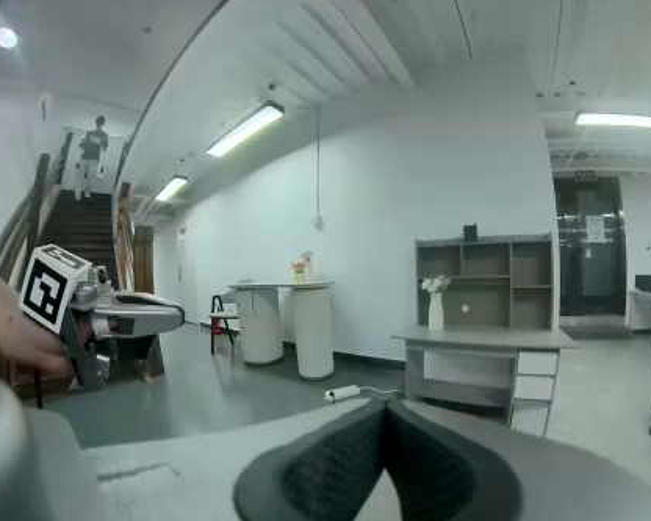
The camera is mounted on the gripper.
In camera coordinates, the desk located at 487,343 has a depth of 100.1 cm.
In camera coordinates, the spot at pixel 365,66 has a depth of 191.5 cm.
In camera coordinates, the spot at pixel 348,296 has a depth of 213.6 cm.
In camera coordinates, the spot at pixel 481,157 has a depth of 143.0 cm.
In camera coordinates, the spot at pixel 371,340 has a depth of 196.1 cm.
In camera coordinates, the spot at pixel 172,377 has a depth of 191.4 cm.
